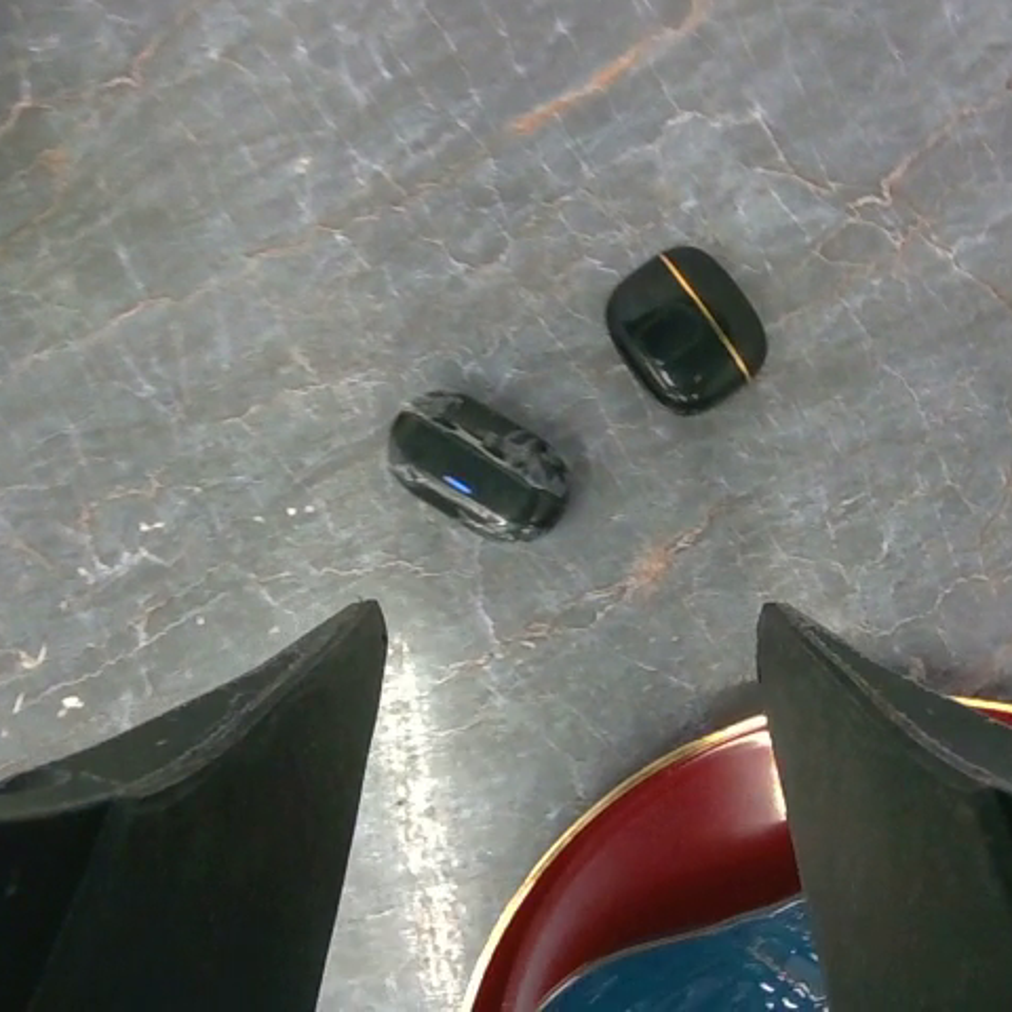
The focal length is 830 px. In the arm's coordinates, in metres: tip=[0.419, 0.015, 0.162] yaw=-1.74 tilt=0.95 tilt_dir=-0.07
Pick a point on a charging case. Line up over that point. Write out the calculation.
Charging case: at (479, 469)
Spot straight below the gripper: (627, 597)
Error right in the image ≈ -0.047 m
Error up in the image ≈ 0.043 m
Image right, in the arm's axes = (cos(yaw), sin(yaw)) = (cos(-1.74), sin(-1.74)) = (-0.168, -0.986)
Image up, in the arm's axes = (-sin(yaw), cos(yaw)) = (0.986, -0.168)
Move = error right × image right + error up × image up = -0.047 × (-0.168, -0.986) + 0.043 × (0.986, -0.168) = (0.050, 0.039) m
Goal = tip + move = (0.419, 0.015) + (0.050, 0.039) = (0.469, 0.054) m
Length of the move = √(0.050² + 0.039²) = 0.063 m
Already lined up (within 0.02 m)? 0.063 ≥ 0.02, so no
